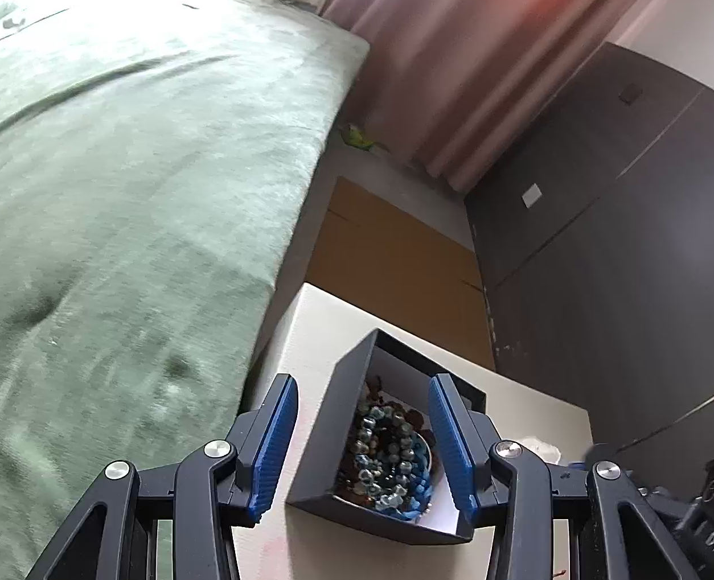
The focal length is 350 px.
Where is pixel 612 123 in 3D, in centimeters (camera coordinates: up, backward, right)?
(62.7, -94.3, 95.3)

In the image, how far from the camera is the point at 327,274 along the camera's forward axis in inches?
39.29

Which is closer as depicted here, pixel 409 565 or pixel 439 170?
pixel 409 565

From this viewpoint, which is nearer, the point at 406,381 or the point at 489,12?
the point at 406,381

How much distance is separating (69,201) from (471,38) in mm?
1486

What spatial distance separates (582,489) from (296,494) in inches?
6.74

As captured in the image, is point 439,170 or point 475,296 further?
point 439,170

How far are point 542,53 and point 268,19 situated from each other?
111.1 cm

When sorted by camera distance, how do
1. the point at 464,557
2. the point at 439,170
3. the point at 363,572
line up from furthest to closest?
the point at 439,170
the point at 464,557
the point at 363,572

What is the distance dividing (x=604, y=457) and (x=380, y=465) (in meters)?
0.148

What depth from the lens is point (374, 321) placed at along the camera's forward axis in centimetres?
32.7

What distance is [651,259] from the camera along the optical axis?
0.697m

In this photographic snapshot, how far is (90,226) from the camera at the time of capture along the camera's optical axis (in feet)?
0.728

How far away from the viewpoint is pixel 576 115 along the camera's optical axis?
1.143 metres

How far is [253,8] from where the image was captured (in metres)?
0.857

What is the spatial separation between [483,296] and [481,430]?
4.426 ft

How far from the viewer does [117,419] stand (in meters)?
0.166

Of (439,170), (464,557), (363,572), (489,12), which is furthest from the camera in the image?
(439,170)

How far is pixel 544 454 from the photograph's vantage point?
11.49 inches

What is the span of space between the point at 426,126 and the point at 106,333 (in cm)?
153.8

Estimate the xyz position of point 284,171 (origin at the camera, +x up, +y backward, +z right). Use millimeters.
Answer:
(145, -404, -88)

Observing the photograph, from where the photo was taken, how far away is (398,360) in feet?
0.823

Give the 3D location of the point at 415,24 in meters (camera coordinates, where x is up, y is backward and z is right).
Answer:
(1.102, -1.132, 0.238)
